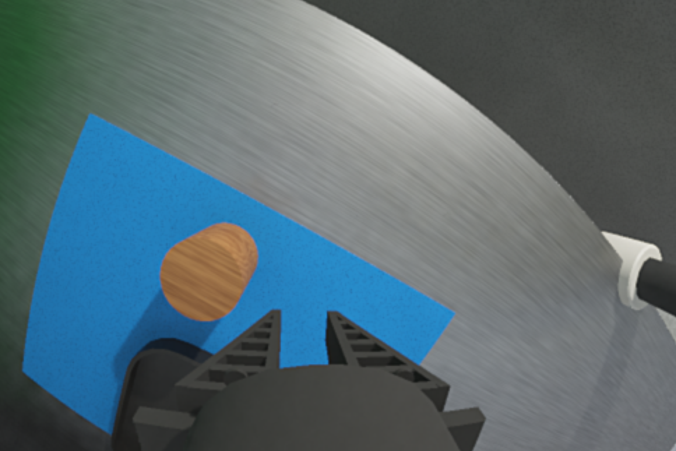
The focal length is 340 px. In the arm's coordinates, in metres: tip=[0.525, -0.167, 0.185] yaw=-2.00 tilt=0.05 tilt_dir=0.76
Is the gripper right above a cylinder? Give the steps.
Cylinder: at (208, 271)
Spot straight below the gripper: (305, 245)
Error right in the picture ≈ -0.067 m
Error up in the picture ≈ -0.007 m
Picture right, in the arm's axes = (cos(yaw), sin(yaw)) = (cos(-2.00), sin(-2.00)) = (-0.416, -0.909)
Picture up, in the arm's axes = (-sin(yaw), cos(yaw)) = (0.909, -0.416)
Move = error right * picture right + error up * picture up = -0.067 * (-0.416, -0.909) + (-0.007) * (0.909, -0.416) = (0.022, 0.064) m
New position = tip + move = (0.525, -0.167) + (0.022, 0.064) = (0.547, -0.103) m
Length of the move = sqrt(0.022^2 + 0.064^2) = 0.068 m
Lined up (within 0.02 m)? 0.068 >= 0.02, so no
